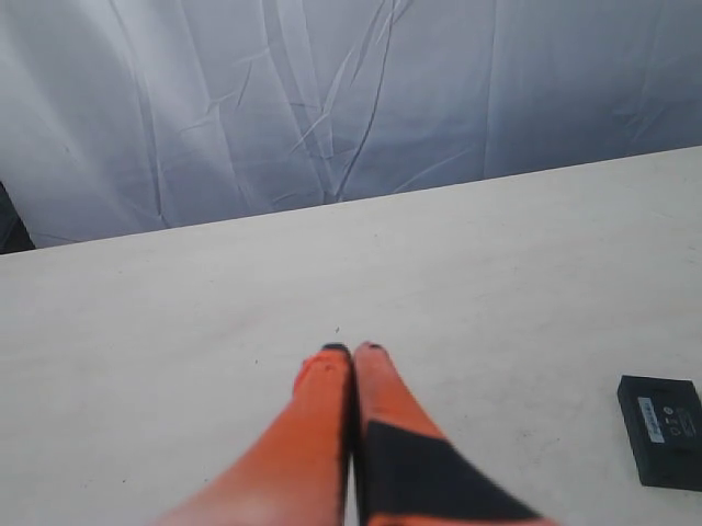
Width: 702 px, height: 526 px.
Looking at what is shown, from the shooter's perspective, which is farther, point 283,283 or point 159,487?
point 283,283

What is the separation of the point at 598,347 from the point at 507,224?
20.3cm

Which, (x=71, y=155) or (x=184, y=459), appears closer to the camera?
(x=184, y=459)

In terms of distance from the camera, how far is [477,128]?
82.3cm

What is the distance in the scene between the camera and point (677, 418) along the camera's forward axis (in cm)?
40.1

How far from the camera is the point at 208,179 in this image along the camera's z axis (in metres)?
0.790

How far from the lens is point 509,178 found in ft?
2.418

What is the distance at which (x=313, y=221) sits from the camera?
0.679 m

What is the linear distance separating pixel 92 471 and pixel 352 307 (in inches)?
10.36

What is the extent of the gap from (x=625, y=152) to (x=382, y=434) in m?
0.938

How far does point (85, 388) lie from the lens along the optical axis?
0.487 m

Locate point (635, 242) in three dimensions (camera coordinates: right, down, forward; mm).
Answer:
(319, 5, 609)

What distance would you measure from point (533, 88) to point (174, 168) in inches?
21.03

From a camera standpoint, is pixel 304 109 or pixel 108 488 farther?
pixel 304 109

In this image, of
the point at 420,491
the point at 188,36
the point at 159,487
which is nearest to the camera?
the point at 420,491

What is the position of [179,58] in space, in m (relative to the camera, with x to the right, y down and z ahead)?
(-0.218, -0.229, 0.691)

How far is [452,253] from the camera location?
0.611 meters

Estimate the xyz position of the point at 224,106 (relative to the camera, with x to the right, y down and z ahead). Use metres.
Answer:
(-0.172, -0.180, 0.739)

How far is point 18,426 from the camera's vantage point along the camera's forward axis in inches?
18.07

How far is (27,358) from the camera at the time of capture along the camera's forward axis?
0.521 m

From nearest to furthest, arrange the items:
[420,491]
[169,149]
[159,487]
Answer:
[420,491] < [159,487] < [169,149]

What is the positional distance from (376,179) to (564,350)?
1.417 feet

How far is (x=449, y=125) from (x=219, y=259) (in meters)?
0.403
